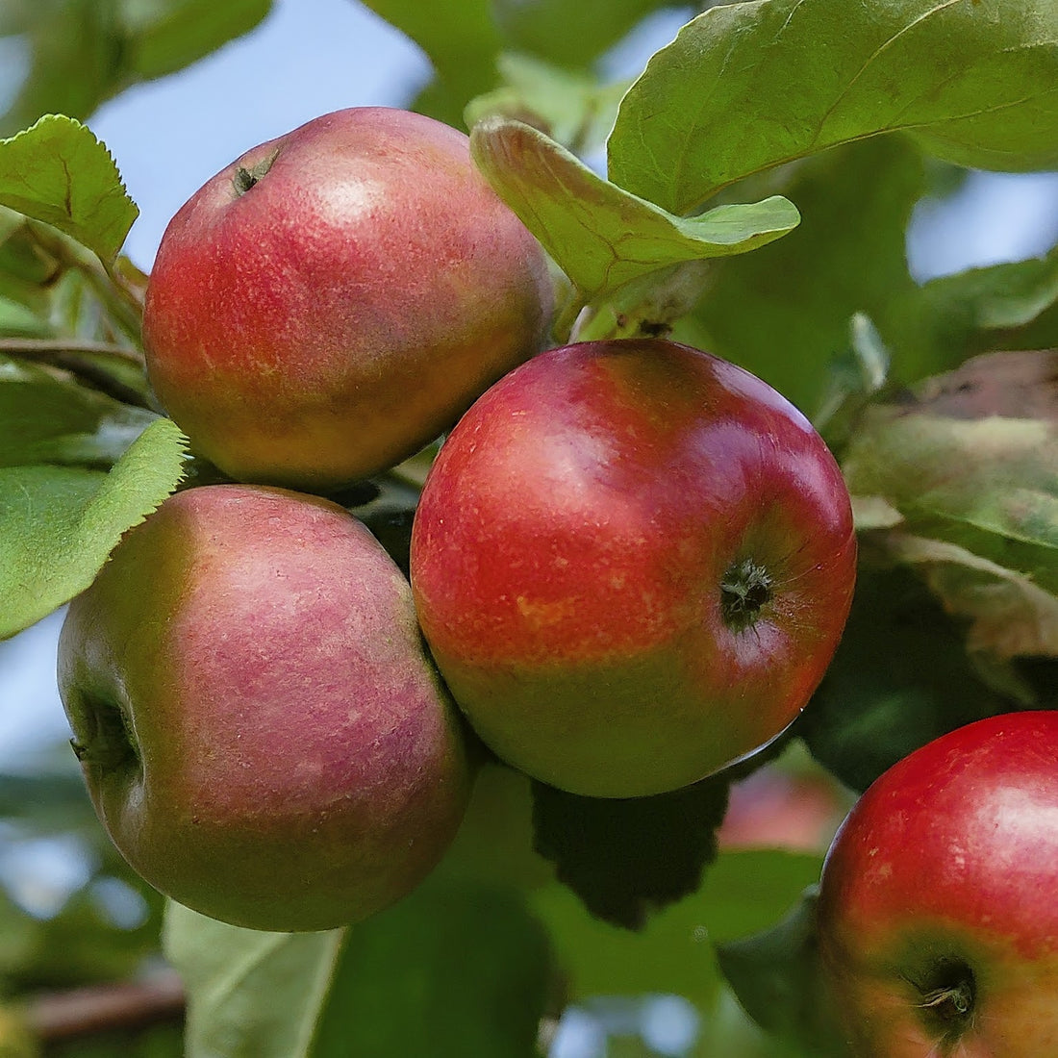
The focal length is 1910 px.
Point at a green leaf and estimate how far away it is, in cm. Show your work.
Location: (607, 213)
Edges: (474, 159), (775, 239)
Span in pixels = √((775 - 474)² + (239 - 159)²) = 311 px
Actual span ≈ 4.9 cm
Depth = focal length · actual span / span in pixels = 1910 · 4.9 / 311 = 30.1 cm
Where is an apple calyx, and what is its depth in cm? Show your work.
Location: (947, 997)
Edges: (945, 1037), (949, 960)
Span in pixels = √((949 - 945)² + (1037 - 960)²) = 77 px
Actual span ≈ 1.3 cm
Depth = focal length · actual span / span in pixels = 1910 · 1.3 / 77 = 32.2 cm
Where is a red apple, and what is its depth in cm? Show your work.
Location: (631, 566)
Edges: (590, 794), (675, 344)
Span in pixels = √((675 - 590)² + (794 - 344)²) = 458 px
Actual span ≈ 7.3 cm
Depth = focal length · actual span / span in pixels = 1910 · 7.3 / 458 = 30.4 cm
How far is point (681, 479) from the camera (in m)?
0.30
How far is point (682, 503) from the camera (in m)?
0.30
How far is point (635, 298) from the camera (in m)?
0.35
